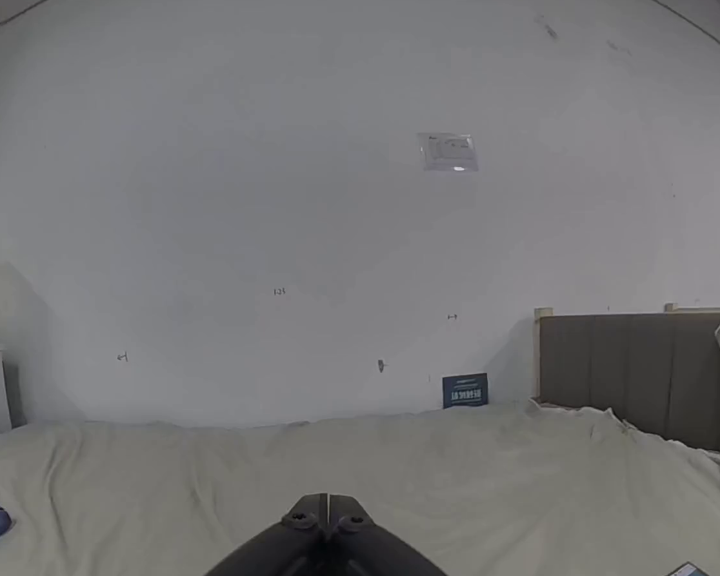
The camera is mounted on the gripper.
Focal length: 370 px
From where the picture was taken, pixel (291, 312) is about 125 centimeters away.
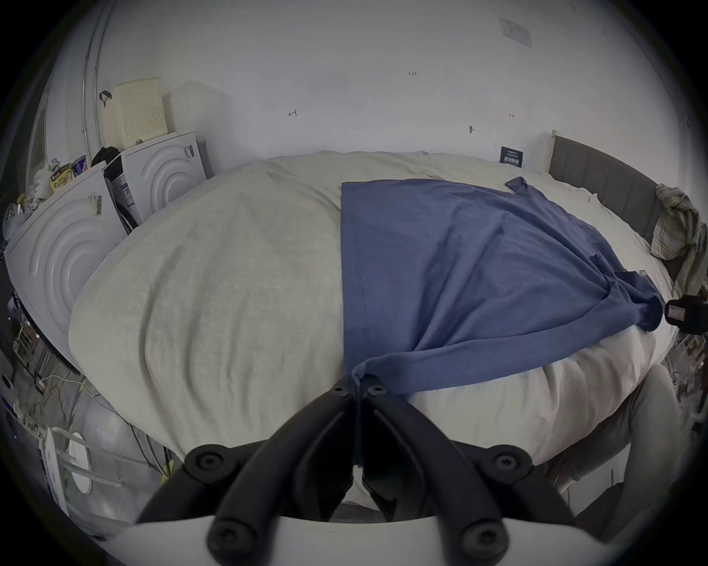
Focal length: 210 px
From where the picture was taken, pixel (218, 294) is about 21 centimeters away.
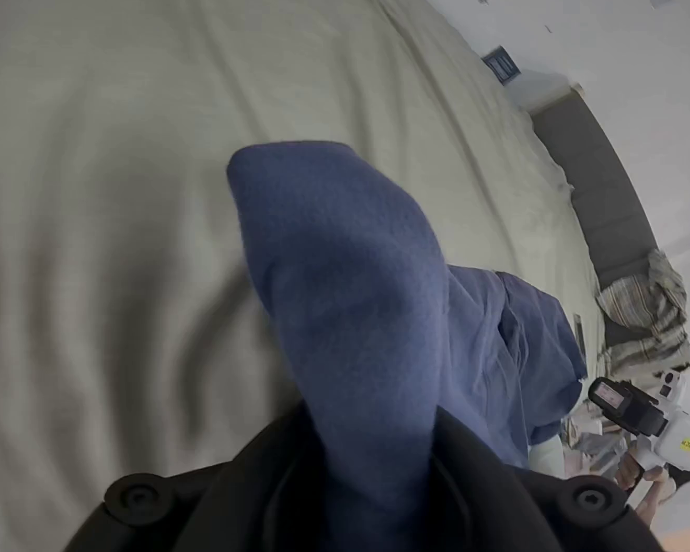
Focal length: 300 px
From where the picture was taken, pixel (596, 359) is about 63 centimeters away.
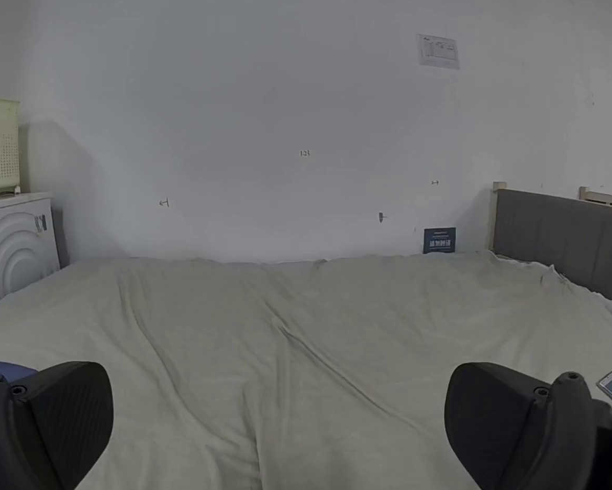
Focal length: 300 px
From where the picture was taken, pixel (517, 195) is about 109 centimeters away.
